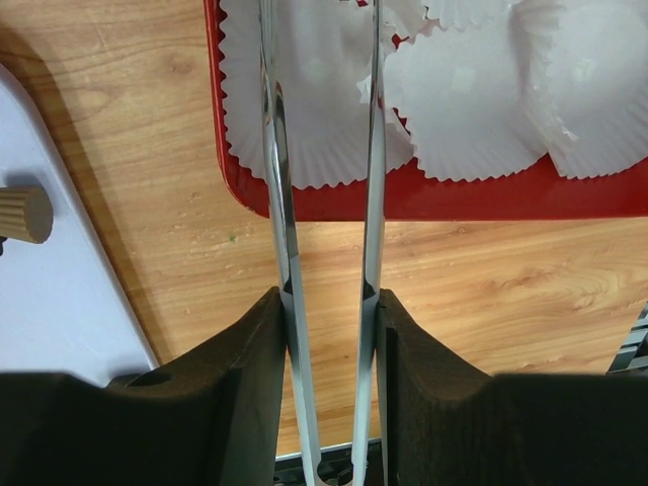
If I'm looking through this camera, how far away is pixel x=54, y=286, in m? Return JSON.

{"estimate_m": 0.231}

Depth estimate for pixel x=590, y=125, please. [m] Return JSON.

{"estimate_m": 0.184}

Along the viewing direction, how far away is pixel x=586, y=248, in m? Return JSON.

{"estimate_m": 0.257}

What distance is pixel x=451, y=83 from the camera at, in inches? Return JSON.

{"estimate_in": 6.8}

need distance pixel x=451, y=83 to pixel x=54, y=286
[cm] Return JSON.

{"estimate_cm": 21.7}

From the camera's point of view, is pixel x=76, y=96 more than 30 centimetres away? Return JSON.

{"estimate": false}

